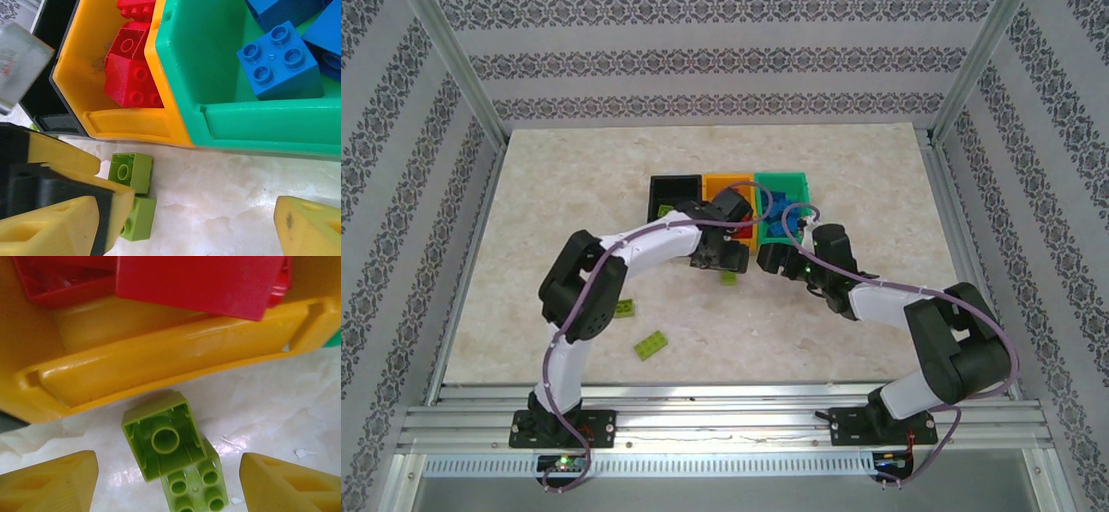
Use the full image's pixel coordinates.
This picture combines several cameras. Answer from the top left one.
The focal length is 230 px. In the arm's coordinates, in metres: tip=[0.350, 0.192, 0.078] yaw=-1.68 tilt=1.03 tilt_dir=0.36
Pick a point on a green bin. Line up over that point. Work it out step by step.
Green bin: pixel (278, 124)
Where the gripper would land: (249, 212)
Error right in the image ≈ 0.036 m
Error up in the image ≈ 0.036 m
Image right, in the arm's axes = (cos(yaw), sin(yaw)) = (cos(-1.68), sin(-1.68)) = (-0.109, -0.994)
Image up, in the arm's axes = (-sin(yaw), cos(yaw)) = (0.994, -0.109)
Move = error right * image right + error up * image up = 0.036 * (-0.109, -0.994) + 0.036 * (0.994, -0.109) = (0.032, -0.040) m
Target = tip + move = (0.350, 0.192) + (0.032, -0.040) = (0.382, 0.152) m
Distance to move = sqrt(0.032^2 + (-0.040)^2) = 0.051 m
Lined up before the move (within 0.02 m)? 0.051 >= 0.02, so no
